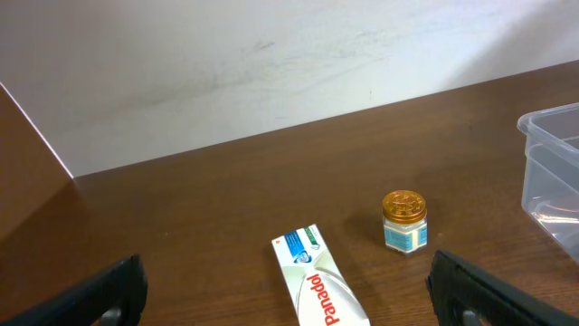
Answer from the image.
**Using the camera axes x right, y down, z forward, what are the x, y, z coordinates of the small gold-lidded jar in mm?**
(107, 37, 277)

